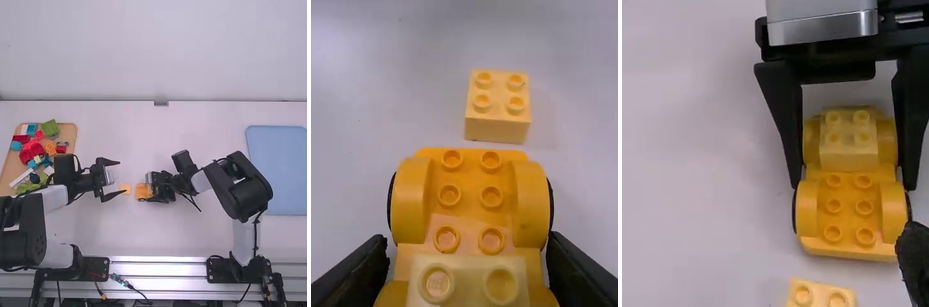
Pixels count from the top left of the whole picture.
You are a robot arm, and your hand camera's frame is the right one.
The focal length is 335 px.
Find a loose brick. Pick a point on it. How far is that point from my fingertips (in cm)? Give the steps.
Where the fingertips would meet: at (736, 239), depth ≈ 9.5 cm
Loose brick: at (817, 302), depth ≈ 15.8 cm
Ahead = object depth - fingertip depth = 15.8 - 9.5 = 6.3 cm
Right of the fingertips ≈ 3.9 cm
Down from the fingertips ≈ 5.3 cm
Distance = sqrt(ahead^2 + right^2 + down^2) = sqrt(6.3^2 + 3.9^2 + 5.3^2) = 9.1 cm
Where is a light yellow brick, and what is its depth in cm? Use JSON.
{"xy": [848, 141], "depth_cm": 19.2}
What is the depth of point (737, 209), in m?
0.23
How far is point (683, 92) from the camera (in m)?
0.33
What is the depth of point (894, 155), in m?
0.19
